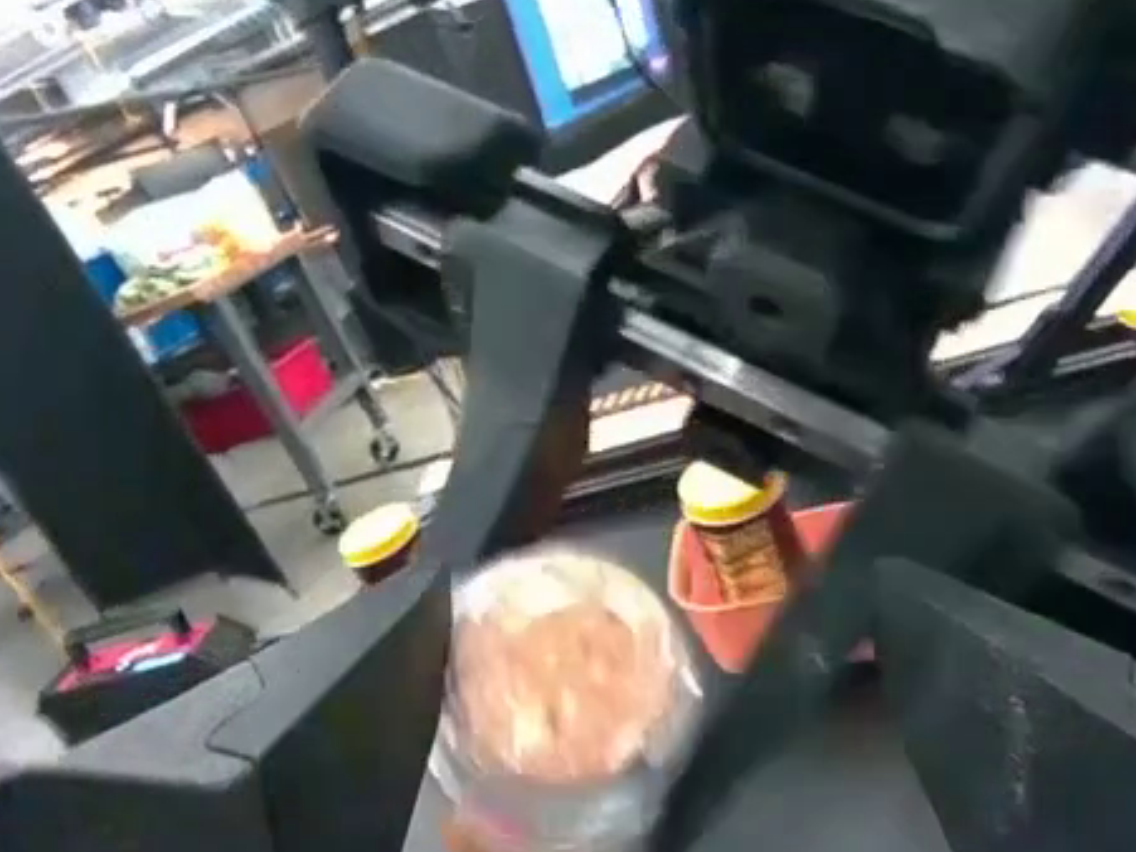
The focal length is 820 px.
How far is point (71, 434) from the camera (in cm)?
277.0
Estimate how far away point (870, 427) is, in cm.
14.4
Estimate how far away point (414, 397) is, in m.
3.961
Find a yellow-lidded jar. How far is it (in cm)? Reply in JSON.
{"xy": [376, 543], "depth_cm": 50.6}
